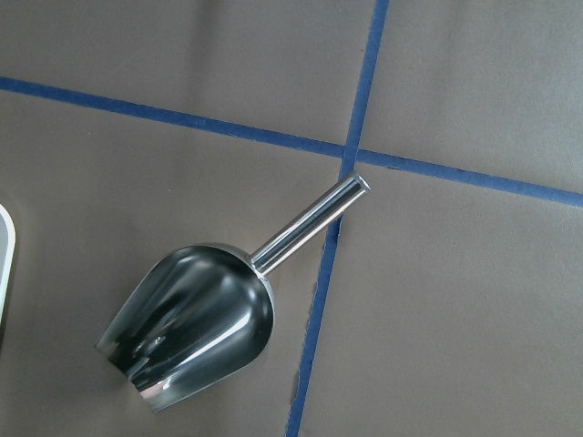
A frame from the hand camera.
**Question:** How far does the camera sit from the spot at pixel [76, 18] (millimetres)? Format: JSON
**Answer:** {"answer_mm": 325}

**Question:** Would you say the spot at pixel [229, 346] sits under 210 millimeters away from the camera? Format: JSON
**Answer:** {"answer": false}

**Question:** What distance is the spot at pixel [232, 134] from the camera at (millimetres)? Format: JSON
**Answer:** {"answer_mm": 330}

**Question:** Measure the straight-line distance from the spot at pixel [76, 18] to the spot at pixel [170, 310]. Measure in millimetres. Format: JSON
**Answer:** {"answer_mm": 237}

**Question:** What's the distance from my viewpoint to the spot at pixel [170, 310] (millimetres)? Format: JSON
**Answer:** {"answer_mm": 304}

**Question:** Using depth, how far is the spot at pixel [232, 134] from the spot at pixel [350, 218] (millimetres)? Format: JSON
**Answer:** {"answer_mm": 114}

